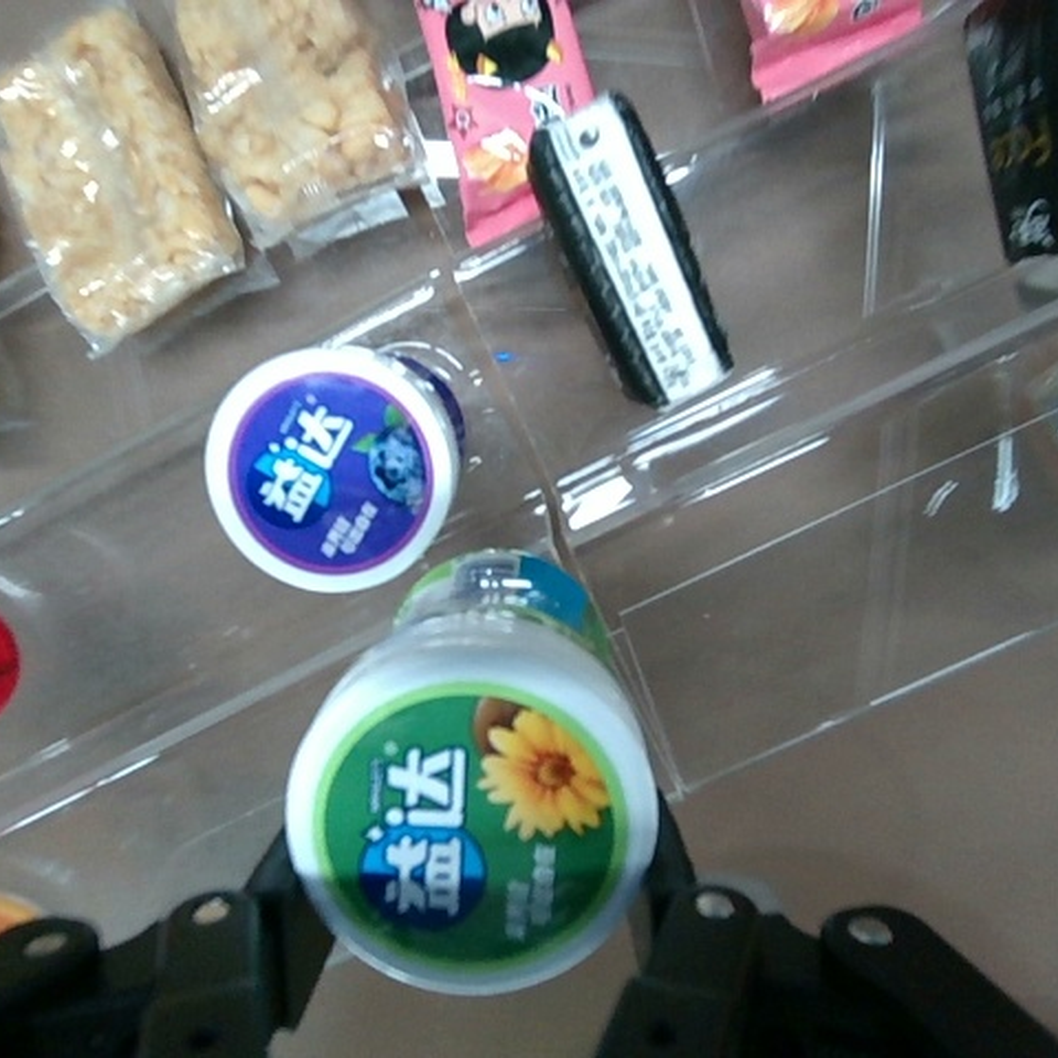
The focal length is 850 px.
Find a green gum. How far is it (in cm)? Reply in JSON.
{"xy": [470, 827], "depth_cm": 12.1}
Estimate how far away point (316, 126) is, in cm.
27.9
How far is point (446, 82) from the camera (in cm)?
26.8
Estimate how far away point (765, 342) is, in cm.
34.9
